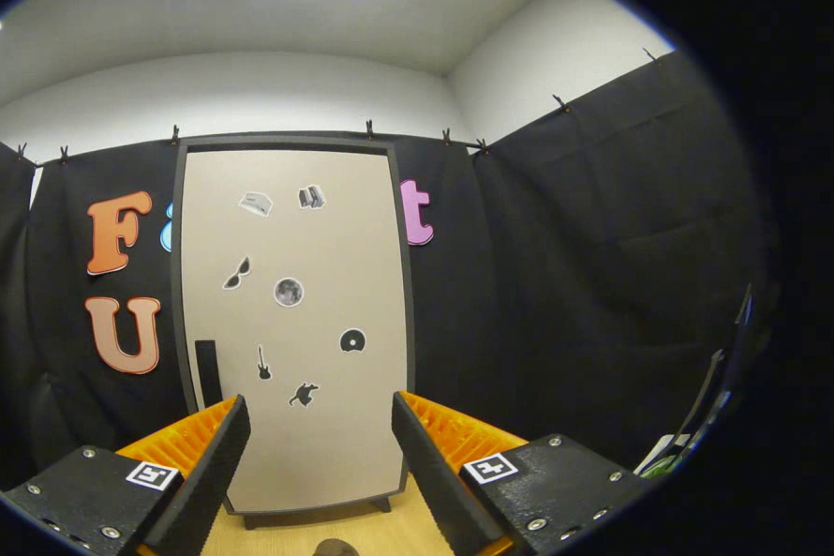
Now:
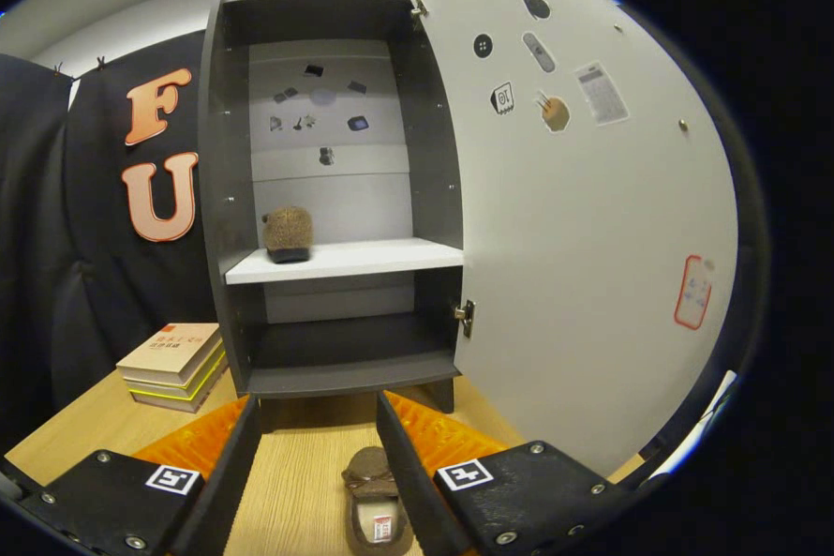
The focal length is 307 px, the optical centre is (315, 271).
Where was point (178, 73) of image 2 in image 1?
[138, 197]
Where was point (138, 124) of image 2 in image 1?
[99, 251]
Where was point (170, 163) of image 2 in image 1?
[132, 305]
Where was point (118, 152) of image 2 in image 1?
[80, 273]
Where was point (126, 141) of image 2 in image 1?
[89, 268]
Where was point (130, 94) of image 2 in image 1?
[91, 210]
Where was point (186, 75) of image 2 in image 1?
[147, 202]
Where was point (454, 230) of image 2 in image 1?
hidden
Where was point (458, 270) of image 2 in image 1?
hidden
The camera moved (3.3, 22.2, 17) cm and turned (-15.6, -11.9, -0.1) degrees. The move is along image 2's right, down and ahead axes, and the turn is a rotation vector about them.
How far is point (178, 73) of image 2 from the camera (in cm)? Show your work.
Match in image 1: (138, 197)
Lens distortion: too large to triangulate
Estimated depth ≈ 73.5 cm
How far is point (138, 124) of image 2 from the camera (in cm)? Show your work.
Match in image 1: (99, 251)
Lens distortion: too large to triangulate
Estimated depth ≈ 77.6 cm
